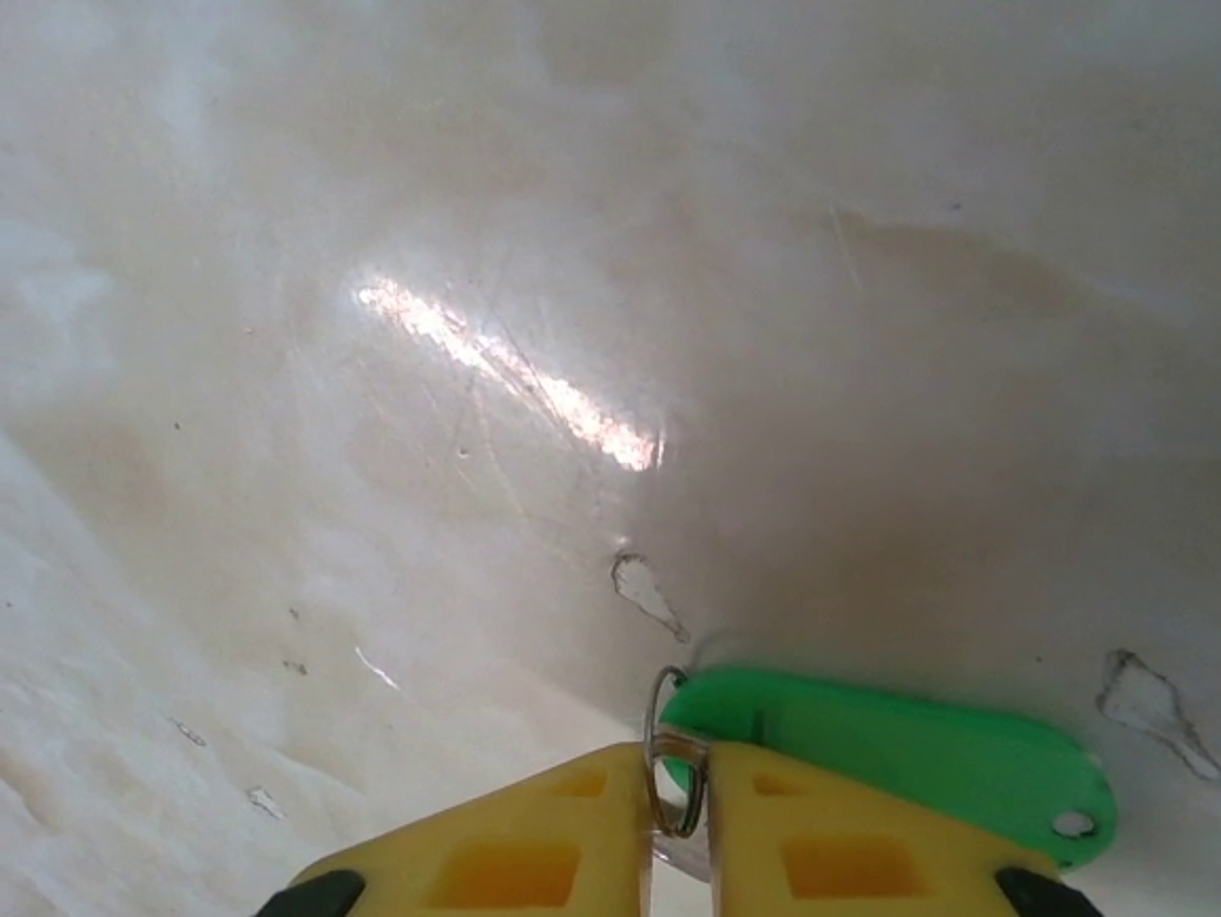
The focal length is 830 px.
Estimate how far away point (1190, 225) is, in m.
0.07
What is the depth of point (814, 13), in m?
0.07
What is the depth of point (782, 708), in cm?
9.1
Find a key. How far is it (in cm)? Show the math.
Position in the image: (898, 753)
Edge pixels: (703, 670), (1115, 817)
Apparent span = √((1115 − 703)² + (817 − 670)²) = 437 px
Real span ≈ 4.5 cm
Distance = focal length × real span / apparent span = 830 × 4.5 / 437 = 8.5 cm
